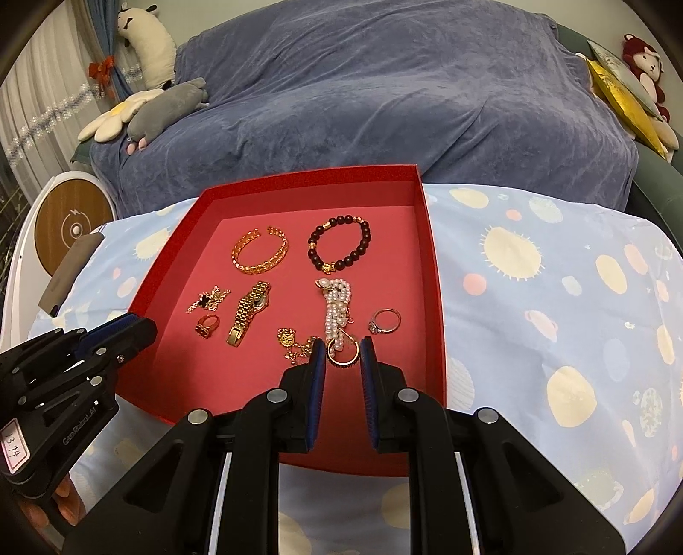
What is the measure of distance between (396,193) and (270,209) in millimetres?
140

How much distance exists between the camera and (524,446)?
46 mm

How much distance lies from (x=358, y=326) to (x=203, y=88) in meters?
1.410

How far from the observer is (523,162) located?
0.551 metres

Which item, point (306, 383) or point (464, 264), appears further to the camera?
point (464, 264)

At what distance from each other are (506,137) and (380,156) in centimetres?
36.0

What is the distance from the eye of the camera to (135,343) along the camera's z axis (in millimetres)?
119

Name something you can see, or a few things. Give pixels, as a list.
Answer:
- pearl bracelet (337, 310)
- red tray (431, 273)

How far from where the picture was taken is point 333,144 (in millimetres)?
649

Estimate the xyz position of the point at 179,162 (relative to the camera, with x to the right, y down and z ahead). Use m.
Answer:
(-0.569, -0.404, 0.734)

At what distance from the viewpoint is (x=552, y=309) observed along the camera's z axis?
0.550 feet

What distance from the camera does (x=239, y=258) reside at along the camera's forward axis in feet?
0.834

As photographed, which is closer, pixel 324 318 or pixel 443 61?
pixel 324 318

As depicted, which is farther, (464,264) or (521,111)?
(521,111)

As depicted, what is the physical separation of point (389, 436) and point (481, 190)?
30.4 cm

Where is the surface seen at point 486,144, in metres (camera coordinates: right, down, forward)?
(0.386, -0.353, 0.559)

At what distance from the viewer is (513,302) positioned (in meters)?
0.177

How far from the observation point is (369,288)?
0.680ft
